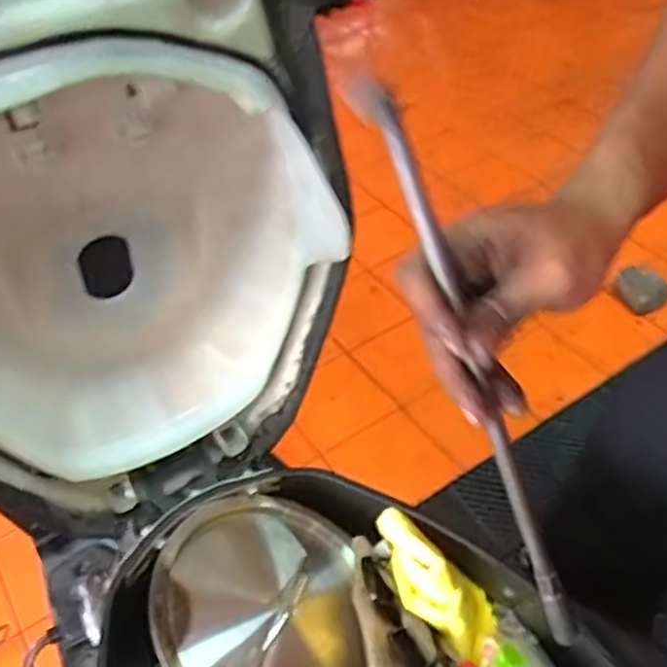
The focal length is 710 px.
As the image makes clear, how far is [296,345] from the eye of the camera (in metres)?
0.62

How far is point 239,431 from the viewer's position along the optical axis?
672 millimetres

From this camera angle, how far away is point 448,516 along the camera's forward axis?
4.321 feet

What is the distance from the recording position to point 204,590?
0.55 m

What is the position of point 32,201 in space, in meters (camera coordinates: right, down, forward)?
(-0.189, -0.083, 0.454)

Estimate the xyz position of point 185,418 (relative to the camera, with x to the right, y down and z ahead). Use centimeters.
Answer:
(-13.1, 7.5, 63.0)

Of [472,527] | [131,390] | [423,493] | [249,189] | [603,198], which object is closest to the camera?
[603,198]

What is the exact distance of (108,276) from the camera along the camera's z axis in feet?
1.80

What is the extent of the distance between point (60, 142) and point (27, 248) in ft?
0.30

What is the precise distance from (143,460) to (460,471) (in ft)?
3.16

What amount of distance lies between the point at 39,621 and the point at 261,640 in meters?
0.89

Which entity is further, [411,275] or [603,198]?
[603,198]

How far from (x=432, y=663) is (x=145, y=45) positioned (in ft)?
1.46

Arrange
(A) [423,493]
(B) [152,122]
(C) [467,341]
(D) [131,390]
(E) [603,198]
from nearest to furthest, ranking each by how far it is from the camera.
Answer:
(C) [467,341], (E) [603,198], (B) [152,122], (D) [131,390], (A) [423,493]

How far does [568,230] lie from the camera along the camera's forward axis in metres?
0.34

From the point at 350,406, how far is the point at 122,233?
3.083ft

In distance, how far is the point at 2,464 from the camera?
51.2 centimetres

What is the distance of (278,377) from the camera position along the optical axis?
0.64m

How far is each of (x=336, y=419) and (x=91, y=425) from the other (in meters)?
0.83

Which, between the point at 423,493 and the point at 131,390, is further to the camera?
the point at 423,493

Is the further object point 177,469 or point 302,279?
point 177,469

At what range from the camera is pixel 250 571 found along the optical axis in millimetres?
563

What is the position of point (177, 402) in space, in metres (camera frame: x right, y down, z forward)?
(-0.137, 0.061, 0.630)
